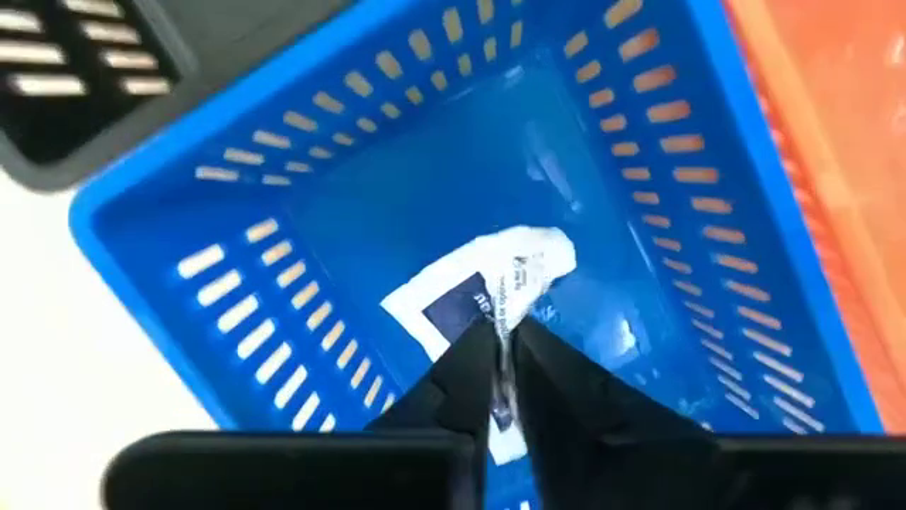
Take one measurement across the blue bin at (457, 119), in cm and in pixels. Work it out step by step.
Actual size ~ 12.3 cm
Opposite edges: (71, 216), (799, 216)
Apparent size = 799 - 71 = 728 px
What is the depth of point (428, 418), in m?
0.061
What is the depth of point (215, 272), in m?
0.101
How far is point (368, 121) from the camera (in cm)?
11.0
